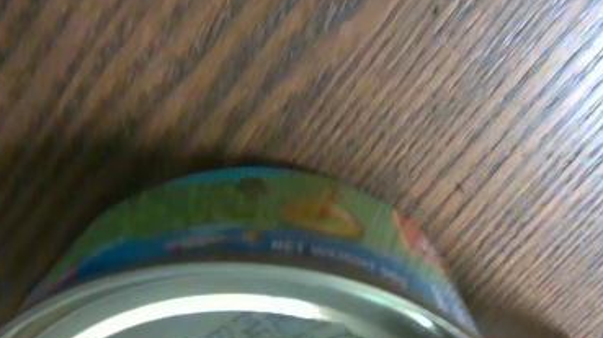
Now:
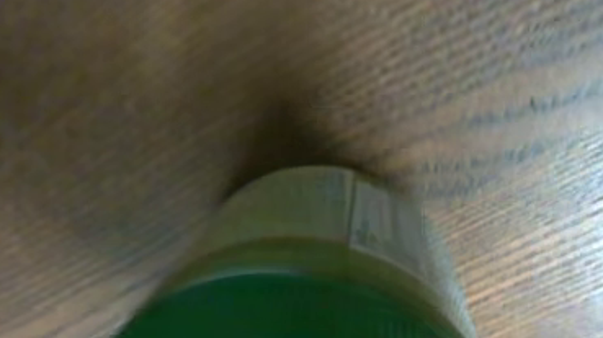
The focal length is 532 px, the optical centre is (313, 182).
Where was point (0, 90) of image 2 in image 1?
out of view
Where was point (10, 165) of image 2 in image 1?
out of view
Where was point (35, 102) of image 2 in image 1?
out of view
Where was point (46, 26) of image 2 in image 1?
out of view
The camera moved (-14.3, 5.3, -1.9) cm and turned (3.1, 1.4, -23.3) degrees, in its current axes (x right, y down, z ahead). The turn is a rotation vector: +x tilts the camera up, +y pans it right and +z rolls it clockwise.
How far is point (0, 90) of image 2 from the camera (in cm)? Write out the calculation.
Same point in image 1: out of view, so can't triangulate
Estimated depth ≈ 13.8 cm
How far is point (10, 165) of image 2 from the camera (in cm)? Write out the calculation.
Same point in image 1: out of view, so can't triangulate
Estimated depth ≈ 14.3 cm
